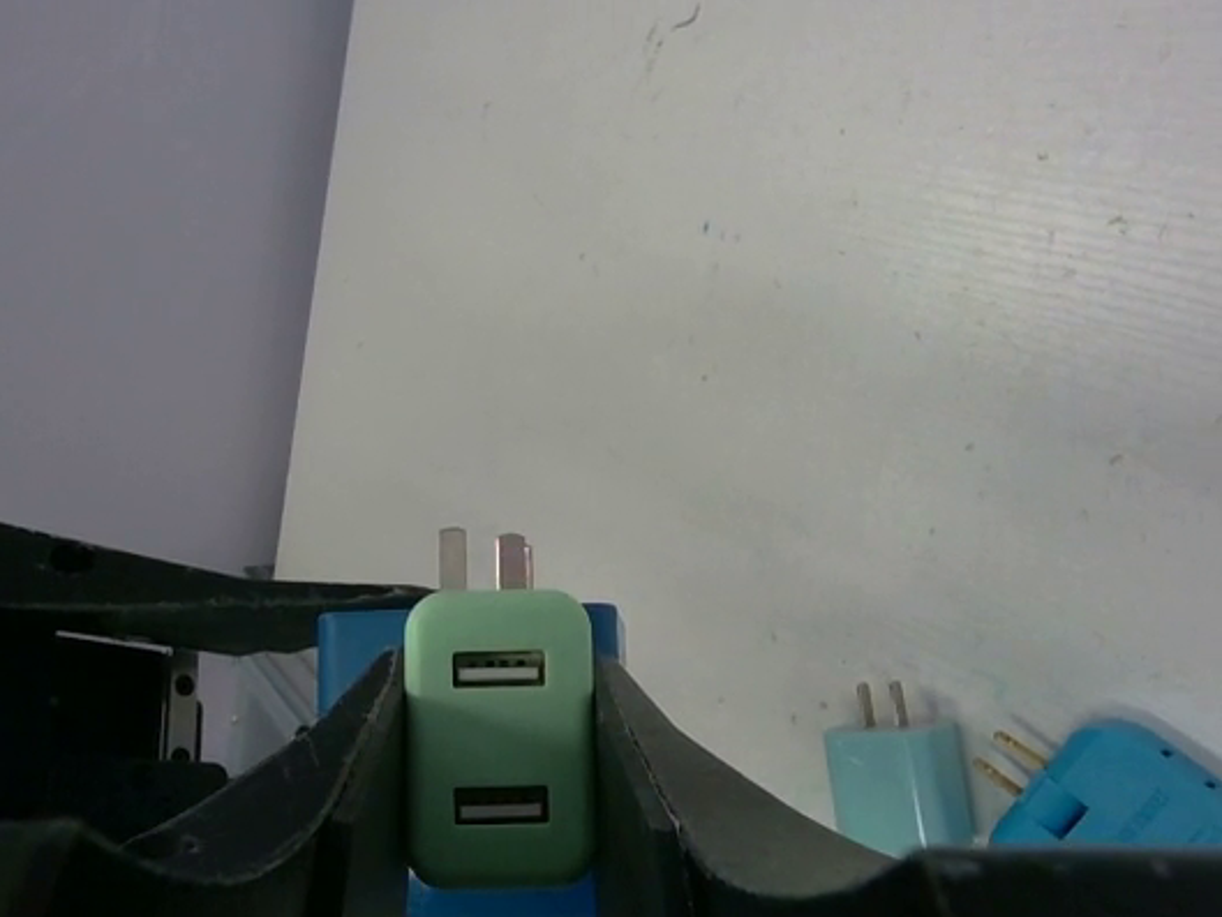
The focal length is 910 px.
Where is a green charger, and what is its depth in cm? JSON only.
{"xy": [502, 811], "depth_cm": 11.1}
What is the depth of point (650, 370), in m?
0.412
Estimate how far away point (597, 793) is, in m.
0.086
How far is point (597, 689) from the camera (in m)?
0.122
